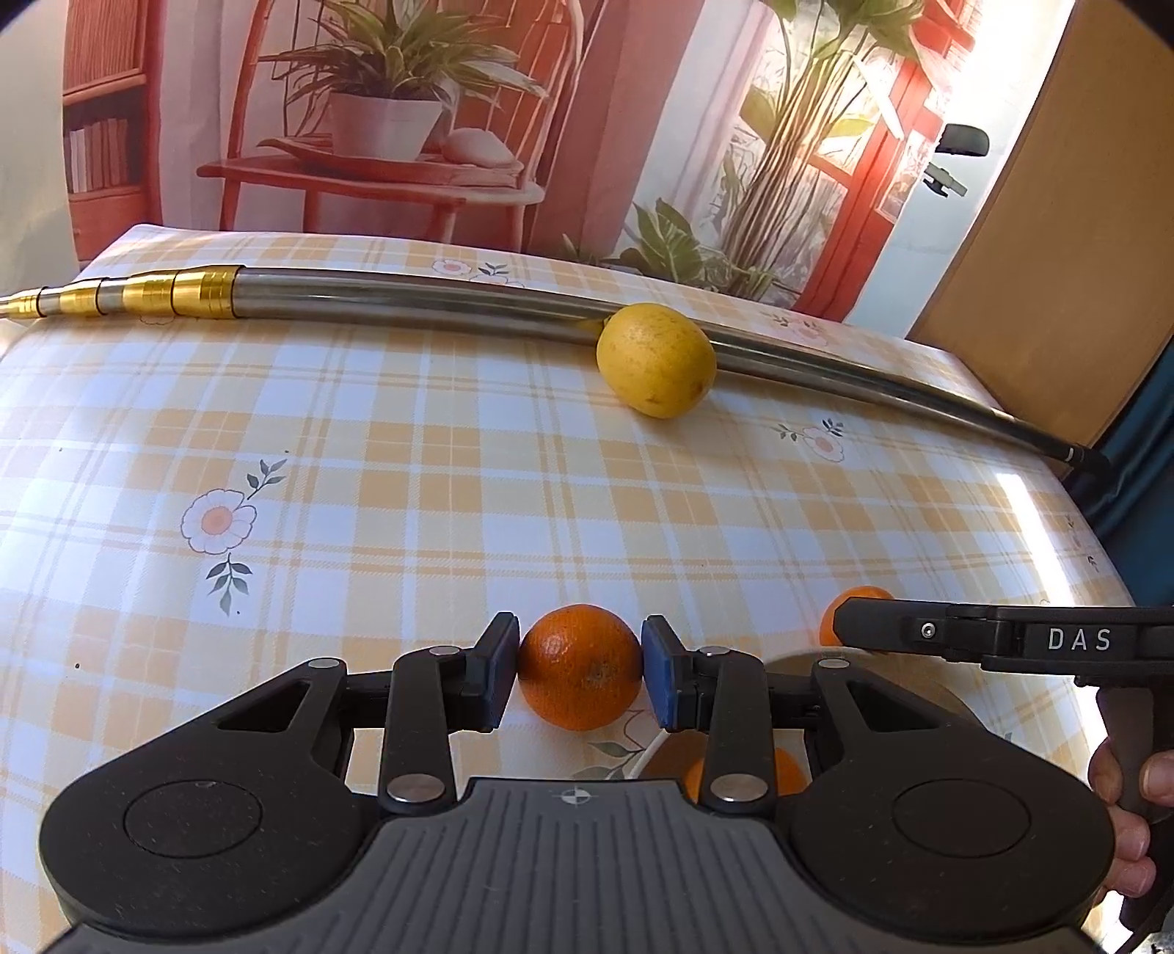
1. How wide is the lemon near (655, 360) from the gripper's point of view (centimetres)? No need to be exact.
about 6 centimetres
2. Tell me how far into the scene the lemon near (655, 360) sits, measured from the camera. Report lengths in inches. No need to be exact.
about 10 inches
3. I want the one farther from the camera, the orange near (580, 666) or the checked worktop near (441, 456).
the checked worktop
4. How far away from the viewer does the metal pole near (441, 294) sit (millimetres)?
about 269 millimetres
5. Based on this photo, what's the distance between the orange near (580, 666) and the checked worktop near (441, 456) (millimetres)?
about 126 millimetres
